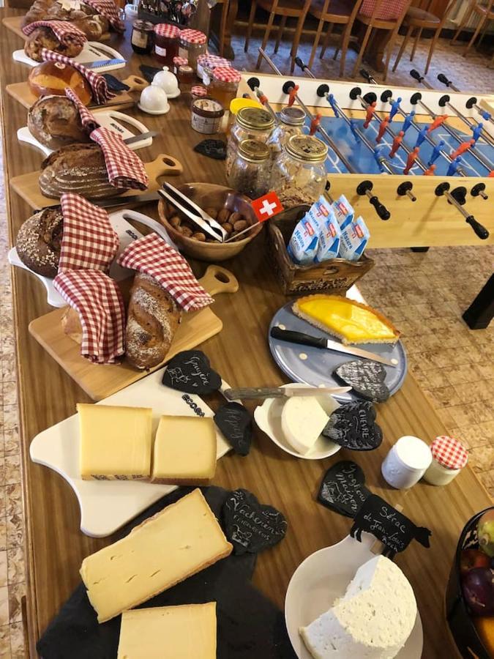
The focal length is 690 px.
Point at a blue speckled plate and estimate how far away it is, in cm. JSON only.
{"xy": [326, 359], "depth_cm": 142.9}
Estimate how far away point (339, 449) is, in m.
1.30
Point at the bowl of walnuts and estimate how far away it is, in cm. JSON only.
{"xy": [218, 210], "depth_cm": 161.0}
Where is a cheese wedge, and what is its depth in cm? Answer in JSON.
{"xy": [154, 556], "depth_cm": 110.0}
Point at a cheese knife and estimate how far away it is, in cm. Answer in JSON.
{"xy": [328, 345], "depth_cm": 143.6}
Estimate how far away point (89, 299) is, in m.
1.28
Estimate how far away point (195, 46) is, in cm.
210.2
